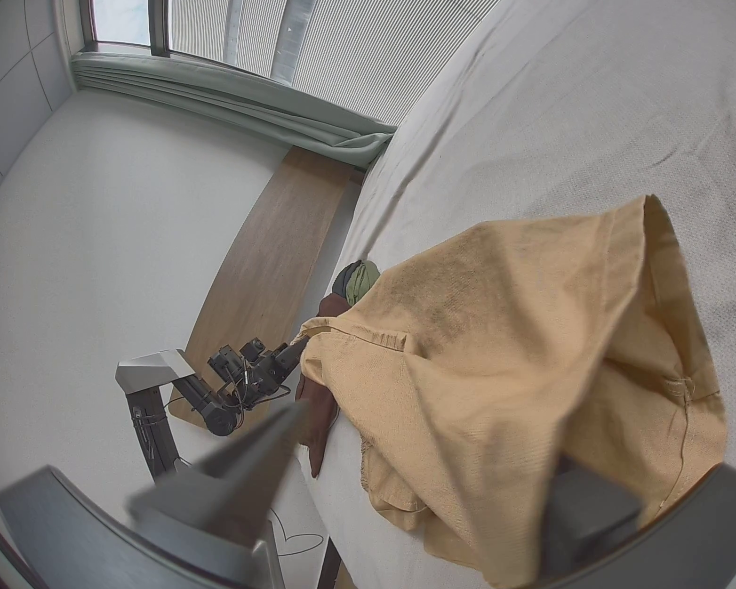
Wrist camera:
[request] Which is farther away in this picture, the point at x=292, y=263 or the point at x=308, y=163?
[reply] The point at x=308, y=163 sits farther back.
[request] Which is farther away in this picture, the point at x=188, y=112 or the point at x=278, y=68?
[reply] The point at x=188, y=112 sits farther back.
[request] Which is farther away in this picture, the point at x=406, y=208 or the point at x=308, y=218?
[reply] The point at x=308, y=218 sits farther back.
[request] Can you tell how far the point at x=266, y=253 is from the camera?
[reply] That's 106.0 centimetres.
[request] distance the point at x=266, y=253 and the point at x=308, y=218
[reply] 27.5 centimetres
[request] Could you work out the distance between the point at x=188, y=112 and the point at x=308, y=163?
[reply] I'd say 93.5 centimetres.
